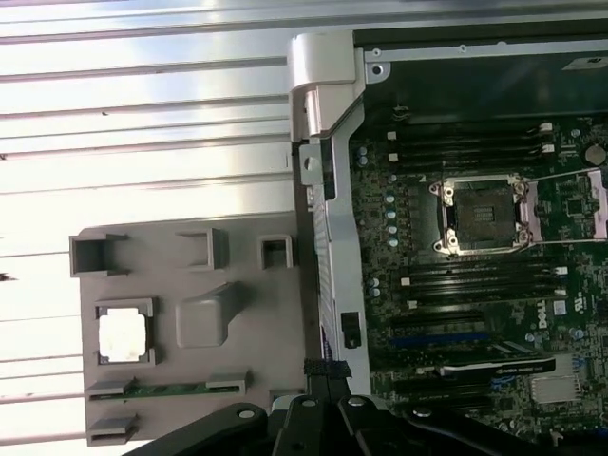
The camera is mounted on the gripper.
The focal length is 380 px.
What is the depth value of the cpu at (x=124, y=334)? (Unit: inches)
Around 14 inches.

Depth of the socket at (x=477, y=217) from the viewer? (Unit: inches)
Somewhere near 14 inches.

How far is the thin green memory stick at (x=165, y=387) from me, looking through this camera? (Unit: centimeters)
Roughly 36 centimeters.

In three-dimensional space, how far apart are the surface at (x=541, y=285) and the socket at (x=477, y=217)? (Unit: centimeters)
I get 9 centimeters.

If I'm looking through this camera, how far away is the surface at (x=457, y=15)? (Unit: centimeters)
It's about 39 centimeters away.

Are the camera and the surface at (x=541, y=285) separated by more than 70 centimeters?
no

